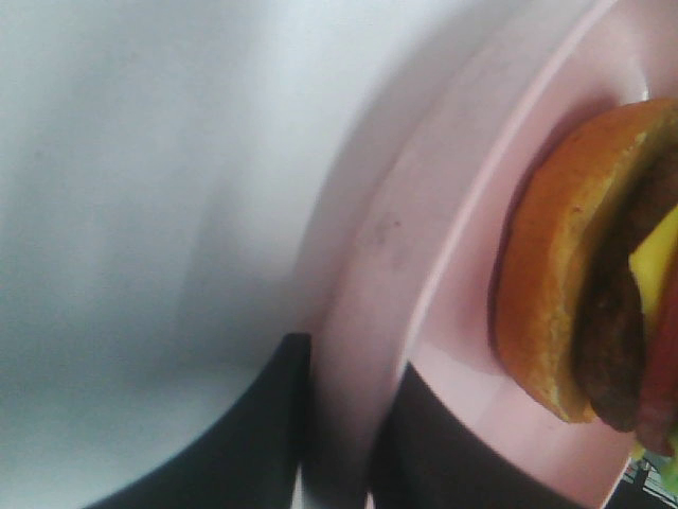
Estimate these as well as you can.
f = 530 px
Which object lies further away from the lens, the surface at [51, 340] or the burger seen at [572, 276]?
The burger seen at [572, 276] sits farther back.
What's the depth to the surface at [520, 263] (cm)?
About 14.2 cm.
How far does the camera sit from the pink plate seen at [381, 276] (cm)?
That's 8.7 cm.
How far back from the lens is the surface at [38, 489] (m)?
Somewhere near 0.094 m.
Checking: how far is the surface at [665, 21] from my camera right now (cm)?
About 13.9 cm from the camera.
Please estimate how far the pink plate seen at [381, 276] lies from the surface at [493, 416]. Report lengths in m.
Just about 0.107 m.
